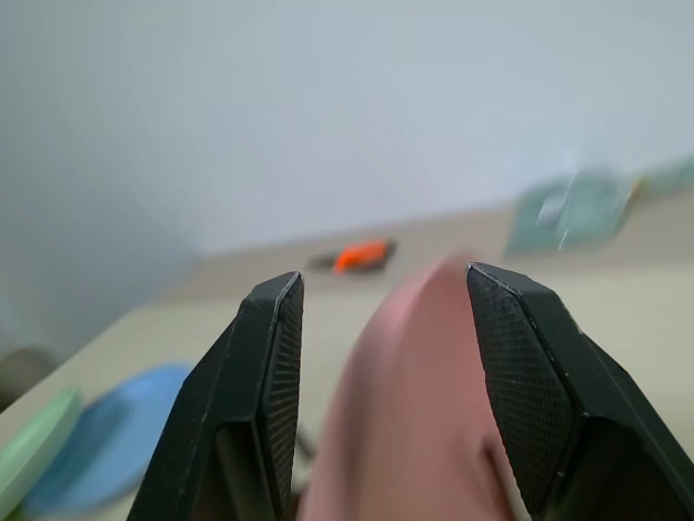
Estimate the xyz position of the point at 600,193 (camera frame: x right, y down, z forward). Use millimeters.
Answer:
(282, -74, 487)

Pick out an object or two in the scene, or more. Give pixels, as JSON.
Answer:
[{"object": "plate", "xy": [414, 404]}]

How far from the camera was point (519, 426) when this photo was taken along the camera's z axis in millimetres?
75

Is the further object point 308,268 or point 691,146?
point 308,268

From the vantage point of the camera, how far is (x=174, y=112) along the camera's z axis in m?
0.798

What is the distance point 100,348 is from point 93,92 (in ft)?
1.636

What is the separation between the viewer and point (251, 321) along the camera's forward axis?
73 millimetres

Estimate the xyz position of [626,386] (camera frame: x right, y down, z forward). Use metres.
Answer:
(0.040, 0.018, 0.062)

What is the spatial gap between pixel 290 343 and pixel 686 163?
583 mm

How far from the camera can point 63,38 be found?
31.82 inches

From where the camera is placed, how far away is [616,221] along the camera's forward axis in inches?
18.35

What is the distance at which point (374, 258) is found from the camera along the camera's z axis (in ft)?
2.031

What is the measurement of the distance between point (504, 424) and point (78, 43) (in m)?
0.996

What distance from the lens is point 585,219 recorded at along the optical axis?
477mm

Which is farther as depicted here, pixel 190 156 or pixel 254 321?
pixel 190 156

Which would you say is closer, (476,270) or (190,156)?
(476,270)

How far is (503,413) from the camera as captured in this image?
0.270 ft

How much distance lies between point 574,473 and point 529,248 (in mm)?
471
